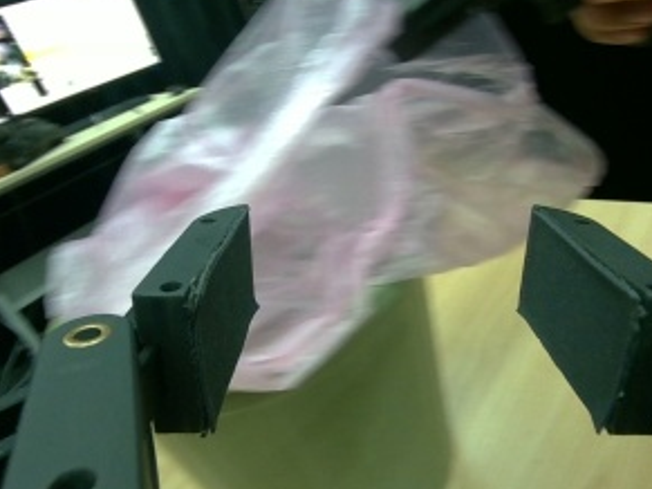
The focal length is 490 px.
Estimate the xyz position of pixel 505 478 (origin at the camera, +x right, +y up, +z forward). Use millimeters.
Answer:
(119, -155, 318)

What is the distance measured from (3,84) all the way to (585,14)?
200.6cm

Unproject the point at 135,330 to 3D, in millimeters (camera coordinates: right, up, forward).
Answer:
(-29, -13, 75)

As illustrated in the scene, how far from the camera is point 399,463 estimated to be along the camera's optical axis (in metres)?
0.281

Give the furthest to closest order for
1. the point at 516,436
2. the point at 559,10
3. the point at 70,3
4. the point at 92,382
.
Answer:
the point at 70,3 → the point at 516,436 → the point at 559,10 → the point at 92,382

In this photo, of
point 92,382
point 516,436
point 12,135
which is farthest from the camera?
point 12,135

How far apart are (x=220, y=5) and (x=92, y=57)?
2.292 ft

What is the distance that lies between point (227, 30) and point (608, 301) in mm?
2581

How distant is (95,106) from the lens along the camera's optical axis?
1.975m

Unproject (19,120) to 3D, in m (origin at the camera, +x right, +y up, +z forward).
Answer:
(-0.978, 0.398, 1.583)

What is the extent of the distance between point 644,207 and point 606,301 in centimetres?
53.3

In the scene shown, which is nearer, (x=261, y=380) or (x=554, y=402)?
(x=261, y=380)

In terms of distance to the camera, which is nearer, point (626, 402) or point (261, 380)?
point (626, 402)

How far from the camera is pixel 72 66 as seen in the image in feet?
6.174

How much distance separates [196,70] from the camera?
2280 mm

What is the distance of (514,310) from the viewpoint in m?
0.449

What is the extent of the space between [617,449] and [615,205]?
0.312 m

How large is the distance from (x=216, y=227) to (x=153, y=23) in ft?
7.649

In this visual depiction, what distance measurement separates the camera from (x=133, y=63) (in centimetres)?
206.1

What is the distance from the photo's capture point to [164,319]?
7.4 cm

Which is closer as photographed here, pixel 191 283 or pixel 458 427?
pixel 191 283

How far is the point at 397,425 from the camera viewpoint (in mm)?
271

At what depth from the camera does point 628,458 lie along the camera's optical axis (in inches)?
11.95
